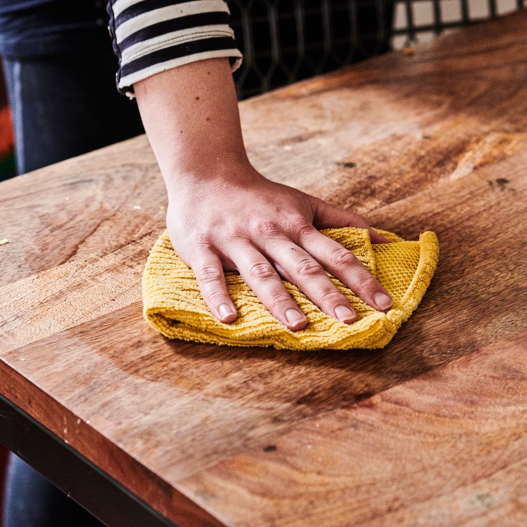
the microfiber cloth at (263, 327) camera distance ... 65.2 cm
